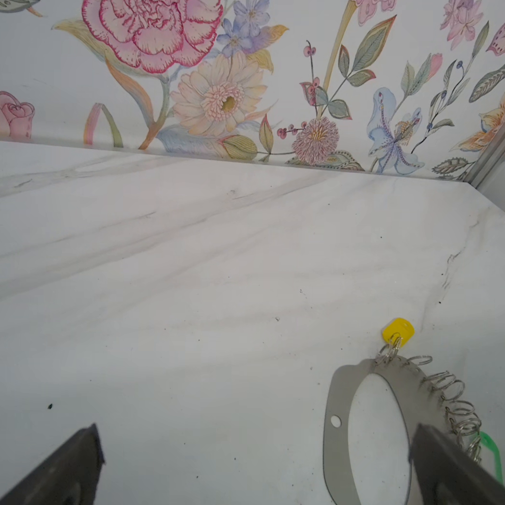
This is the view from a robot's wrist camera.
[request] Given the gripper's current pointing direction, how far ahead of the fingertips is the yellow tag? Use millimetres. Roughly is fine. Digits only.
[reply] 214
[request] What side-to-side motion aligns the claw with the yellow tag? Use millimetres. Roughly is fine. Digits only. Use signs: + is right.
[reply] 154
